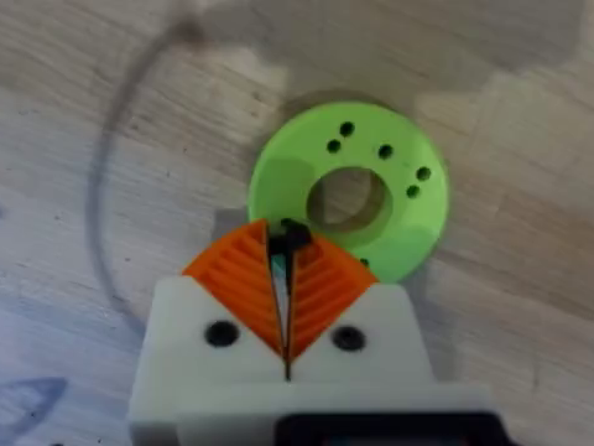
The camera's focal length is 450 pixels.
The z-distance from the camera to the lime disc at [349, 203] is 21.6 cm.
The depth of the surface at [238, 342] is 14.6 cm.
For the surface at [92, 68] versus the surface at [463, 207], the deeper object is the surface at [463, 207].
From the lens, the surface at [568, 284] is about 23.8 cm away.
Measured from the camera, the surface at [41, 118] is 19.9 cm away.
